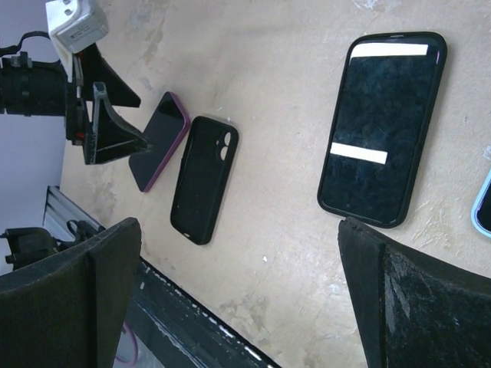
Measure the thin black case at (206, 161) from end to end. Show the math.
Physical size ≈ 15.2 cm
Edge pixels: (186, 236), (218, 122)
Apparent size = √((218 − 186)² + (236 − 122)²) = 118 px
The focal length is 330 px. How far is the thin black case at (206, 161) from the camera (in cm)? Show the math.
Depth = focal length × physical size / apparent size = 330 × 15.2 / 118 = 42.5 cm
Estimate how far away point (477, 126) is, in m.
0.23
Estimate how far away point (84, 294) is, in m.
0.10
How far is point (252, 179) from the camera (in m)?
0.37
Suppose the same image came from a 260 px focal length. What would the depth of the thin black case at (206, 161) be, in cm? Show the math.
Depth = focal length × physical size / apparent size = 260 × 15.2 / 118 = 33.5 cm
